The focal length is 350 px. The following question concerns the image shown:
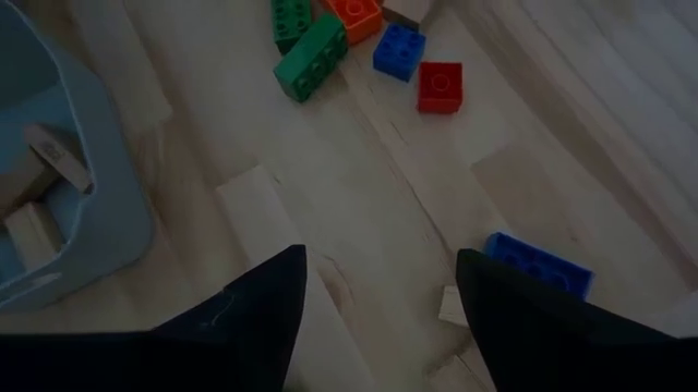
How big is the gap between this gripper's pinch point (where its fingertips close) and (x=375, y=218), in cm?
15.8

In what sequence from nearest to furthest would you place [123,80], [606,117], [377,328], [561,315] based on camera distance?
[561,315] → [377,328] → [606,117] → [123,80]

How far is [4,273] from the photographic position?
0.276 m

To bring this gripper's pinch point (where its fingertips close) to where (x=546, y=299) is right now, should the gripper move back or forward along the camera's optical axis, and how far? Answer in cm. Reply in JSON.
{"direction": "back", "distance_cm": 3.9}

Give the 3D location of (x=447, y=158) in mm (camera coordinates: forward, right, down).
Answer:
(273, 73, -30)

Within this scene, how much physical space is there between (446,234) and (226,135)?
19.2 centimetres

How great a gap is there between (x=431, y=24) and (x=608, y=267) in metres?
0.232

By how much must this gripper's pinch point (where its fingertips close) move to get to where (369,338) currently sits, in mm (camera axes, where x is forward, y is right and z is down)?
(139, 1, 80)

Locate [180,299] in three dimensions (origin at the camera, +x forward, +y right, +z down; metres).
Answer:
(0.265, -0.129, 0.077)

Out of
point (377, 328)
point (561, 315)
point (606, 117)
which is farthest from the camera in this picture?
point (606, 117)

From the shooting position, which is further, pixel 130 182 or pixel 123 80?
pixel 123 80

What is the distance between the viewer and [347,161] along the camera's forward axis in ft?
0.913

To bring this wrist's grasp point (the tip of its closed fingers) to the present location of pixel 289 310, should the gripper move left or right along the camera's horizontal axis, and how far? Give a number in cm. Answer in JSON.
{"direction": "left", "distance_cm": 2.6}

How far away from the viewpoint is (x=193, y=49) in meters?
0.312

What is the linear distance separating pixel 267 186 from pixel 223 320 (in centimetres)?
22.4

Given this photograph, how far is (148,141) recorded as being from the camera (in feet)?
0.971

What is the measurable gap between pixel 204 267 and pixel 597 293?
284mm

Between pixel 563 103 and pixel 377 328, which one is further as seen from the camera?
pixel 563 103

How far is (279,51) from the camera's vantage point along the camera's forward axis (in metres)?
0.297

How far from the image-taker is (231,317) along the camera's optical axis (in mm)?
62

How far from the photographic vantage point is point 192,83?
30.5 cm

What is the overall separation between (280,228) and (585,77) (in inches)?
10.50

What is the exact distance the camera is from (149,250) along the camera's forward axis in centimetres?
27.5

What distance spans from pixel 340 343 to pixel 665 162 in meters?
0.272

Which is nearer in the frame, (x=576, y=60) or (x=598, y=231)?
(x=598, y=231)

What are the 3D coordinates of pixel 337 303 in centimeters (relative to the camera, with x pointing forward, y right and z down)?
(25.6, -1.1, 7.6)

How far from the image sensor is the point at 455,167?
271mm
